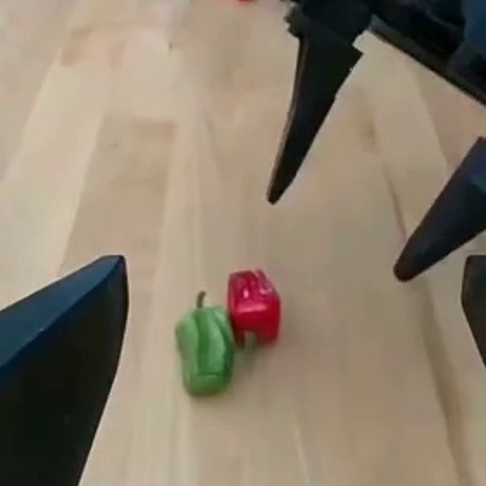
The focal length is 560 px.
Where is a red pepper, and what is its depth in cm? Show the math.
Pixel: (250, 292)
Endpoints: (254, 271), (254, 336)
Size in the image = 336 - 271 = 65 px
Real size ≈ 3.1 cm
Depth = focal length · real size / size in the image = 560 · 3.1 / 65 = 26.7 cm
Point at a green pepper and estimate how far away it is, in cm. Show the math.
Pixel: (204, 335)
Endpoints: (177, 347), (233, 338)
Size in the image = √((233 - 177)² + (347 - 338)²) = 57 px
Real size ≈ 2.5 cm
Depth = focal length · real size / size in the image = 560 · 2.5 / 57 = 24.6 cm
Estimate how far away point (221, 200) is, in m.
0.330
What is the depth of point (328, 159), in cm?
37.0
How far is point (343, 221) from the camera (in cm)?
33.2
